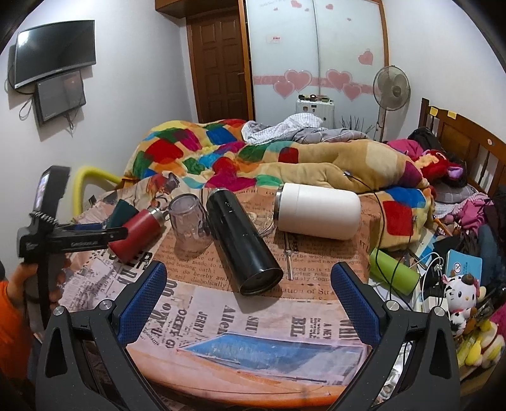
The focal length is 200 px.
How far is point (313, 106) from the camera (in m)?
1.513
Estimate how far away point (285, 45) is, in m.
1.449
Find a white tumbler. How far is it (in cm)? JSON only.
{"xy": [310, 210], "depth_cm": 28.4}
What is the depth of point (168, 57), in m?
1.787
